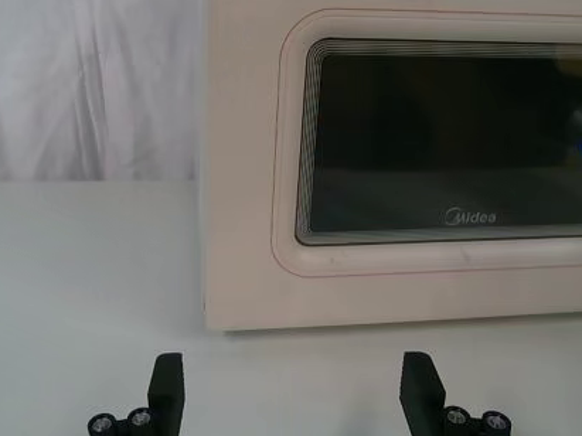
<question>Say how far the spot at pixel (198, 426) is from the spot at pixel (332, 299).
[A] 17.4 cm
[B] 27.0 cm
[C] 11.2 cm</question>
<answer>[C]</answer>
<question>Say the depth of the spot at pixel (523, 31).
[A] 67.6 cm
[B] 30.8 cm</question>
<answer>[B]</answer>
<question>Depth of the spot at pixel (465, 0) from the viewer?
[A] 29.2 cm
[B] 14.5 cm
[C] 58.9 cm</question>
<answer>[A]</answer>
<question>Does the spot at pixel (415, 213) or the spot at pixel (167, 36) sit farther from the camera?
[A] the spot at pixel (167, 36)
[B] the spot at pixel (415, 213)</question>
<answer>[A]</answer>
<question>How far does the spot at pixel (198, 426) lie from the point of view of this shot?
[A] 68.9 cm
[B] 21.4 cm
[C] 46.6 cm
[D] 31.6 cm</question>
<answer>[D]</answer>
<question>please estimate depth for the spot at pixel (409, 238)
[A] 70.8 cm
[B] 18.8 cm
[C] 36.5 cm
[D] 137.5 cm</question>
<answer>[C]</answer>
